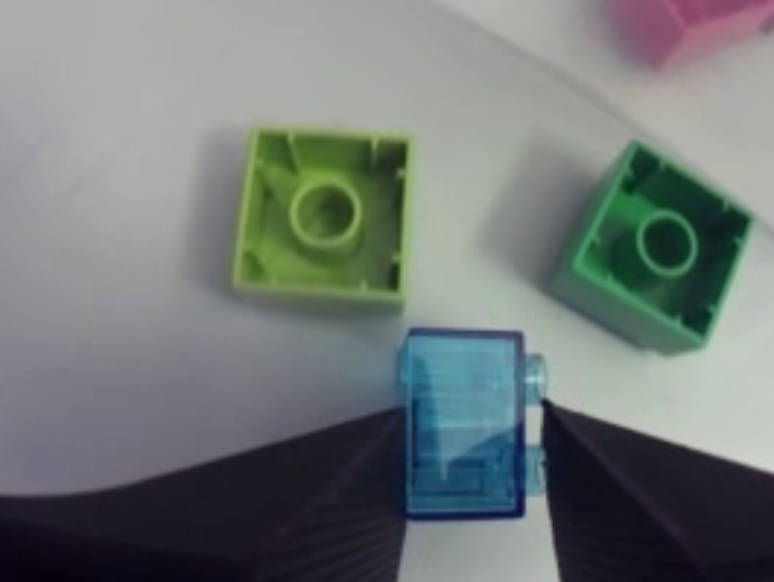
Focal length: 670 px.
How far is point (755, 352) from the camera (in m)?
0.148
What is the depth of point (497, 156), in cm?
15.0
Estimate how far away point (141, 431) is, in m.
0.121
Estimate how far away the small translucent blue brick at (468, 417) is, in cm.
11.0
